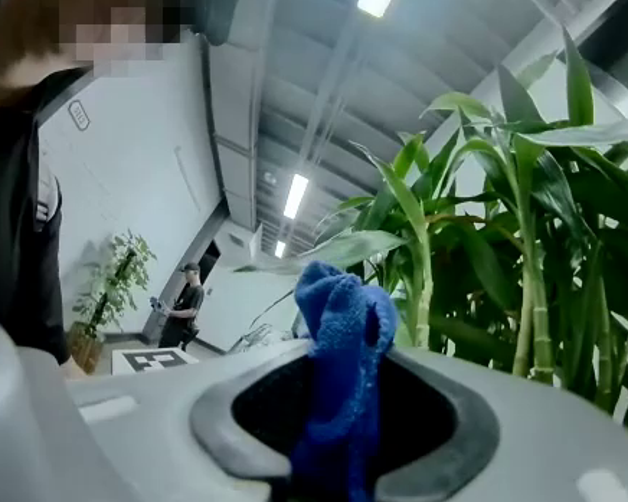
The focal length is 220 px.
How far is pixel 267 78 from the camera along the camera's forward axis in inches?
75.88

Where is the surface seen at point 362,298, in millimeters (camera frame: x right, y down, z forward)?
(20, 20, 88)

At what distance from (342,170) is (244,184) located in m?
1.557

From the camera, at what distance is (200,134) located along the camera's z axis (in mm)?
2725

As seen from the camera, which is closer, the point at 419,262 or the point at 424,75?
the point at 419,262

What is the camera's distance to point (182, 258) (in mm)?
3998

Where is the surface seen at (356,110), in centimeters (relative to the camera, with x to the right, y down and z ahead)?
(38.9, -141.7, 189.7)

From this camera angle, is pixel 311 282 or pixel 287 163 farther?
pixel 287 163

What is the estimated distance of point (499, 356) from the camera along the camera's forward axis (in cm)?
19.4

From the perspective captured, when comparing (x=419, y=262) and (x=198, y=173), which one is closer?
(x=419, y=262)

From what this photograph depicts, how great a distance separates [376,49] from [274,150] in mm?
1877

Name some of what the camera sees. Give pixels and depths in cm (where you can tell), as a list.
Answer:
- person [187,294]
- cloth [342,373]: 8.2 cm

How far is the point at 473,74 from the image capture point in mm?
1108

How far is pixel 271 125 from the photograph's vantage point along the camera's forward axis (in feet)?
8.194

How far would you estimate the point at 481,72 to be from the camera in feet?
3.480

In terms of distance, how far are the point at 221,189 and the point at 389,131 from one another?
3.519 meters

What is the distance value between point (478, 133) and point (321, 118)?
2.294 m

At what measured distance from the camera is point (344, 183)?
2915 mm
